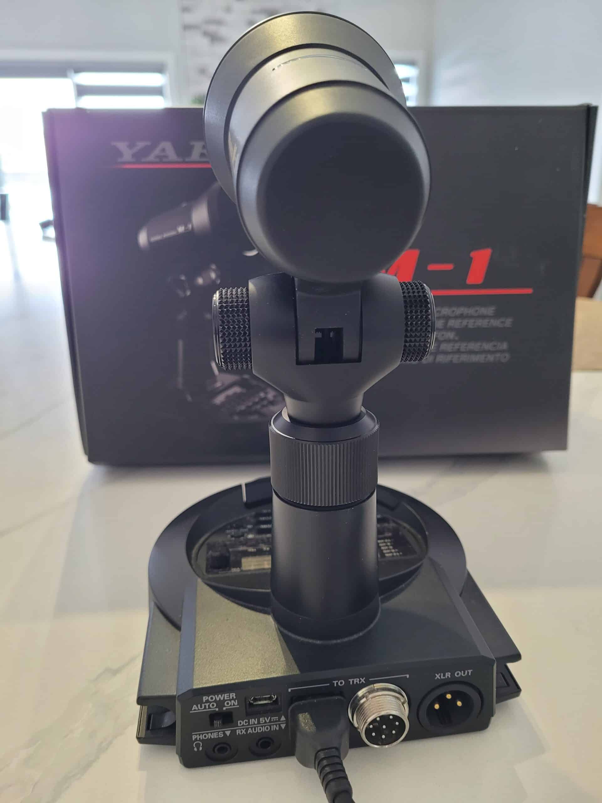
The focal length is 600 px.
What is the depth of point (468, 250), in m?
0.37
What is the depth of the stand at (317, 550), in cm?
24.6
